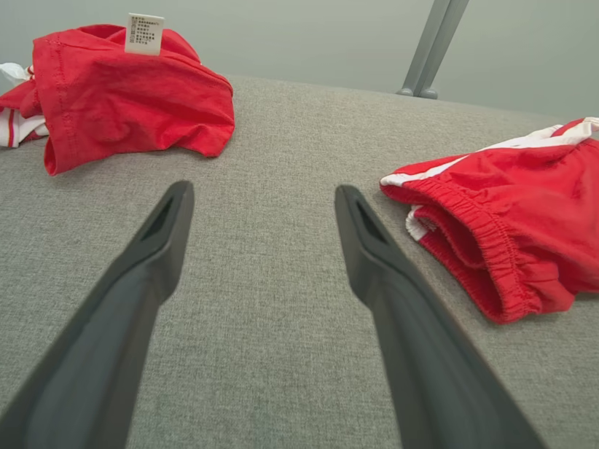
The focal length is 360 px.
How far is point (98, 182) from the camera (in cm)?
26.6
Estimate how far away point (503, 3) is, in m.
0.643
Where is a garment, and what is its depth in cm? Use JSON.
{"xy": [116, 101], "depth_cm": 26.4}
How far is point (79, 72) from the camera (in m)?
0.233
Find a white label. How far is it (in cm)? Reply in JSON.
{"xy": [145, 25], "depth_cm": 24.4}
